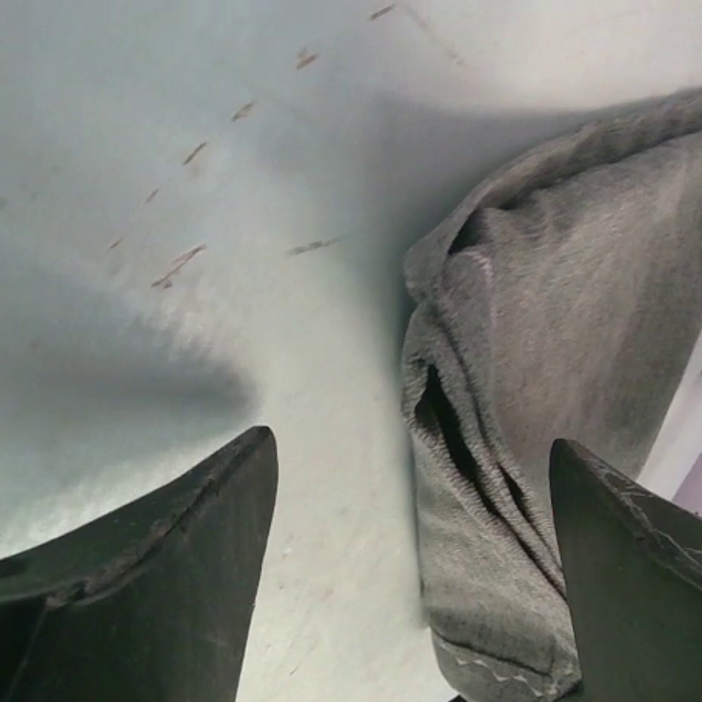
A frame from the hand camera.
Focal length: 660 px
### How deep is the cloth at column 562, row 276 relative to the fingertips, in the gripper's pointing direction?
78 millimeters

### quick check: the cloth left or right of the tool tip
Right

